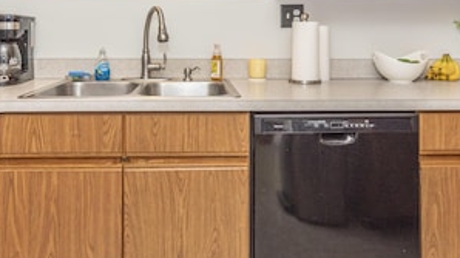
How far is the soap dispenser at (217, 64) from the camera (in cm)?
257.6
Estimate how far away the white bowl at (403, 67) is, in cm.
247.7
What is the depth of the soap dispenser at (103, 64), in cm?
254.9
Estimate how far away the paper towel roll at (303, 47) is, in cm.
240.7
